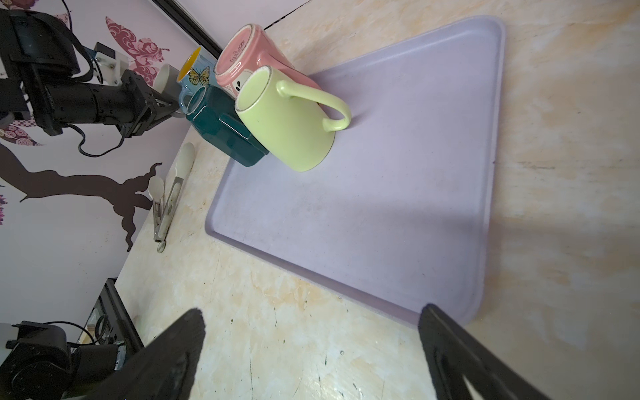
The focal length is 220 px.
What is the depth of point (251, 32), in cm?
27.5
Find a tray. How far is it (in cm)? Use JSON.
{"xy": [374, 224], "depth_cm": 21.4}
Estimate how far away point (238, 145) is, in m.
0.340
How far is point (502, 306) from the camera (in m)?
0.144
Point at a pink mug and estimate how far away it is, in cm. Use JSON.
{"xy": [250, 52], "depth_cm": 26.1}
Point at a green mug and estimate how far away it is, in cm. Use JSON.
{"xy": [278, 110], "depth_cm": 23.1}
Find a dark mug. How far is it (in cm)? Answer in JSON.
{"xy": [212, 115], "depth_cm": 30.7}
